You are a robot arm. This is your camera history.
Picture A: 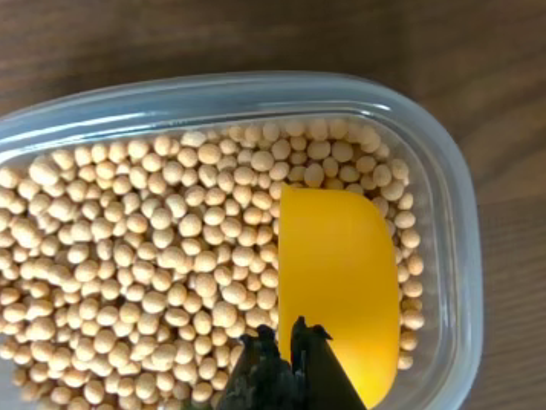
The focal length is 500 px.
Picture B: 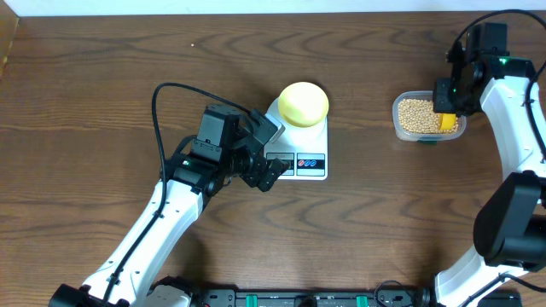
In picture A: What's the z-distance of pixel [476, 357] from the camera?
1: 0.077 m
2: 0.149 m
2
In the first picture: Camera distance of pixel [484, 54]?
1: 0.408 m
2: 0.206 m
2
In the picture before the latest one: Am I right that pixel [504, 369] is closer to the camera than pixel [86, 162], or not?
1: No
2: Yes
1
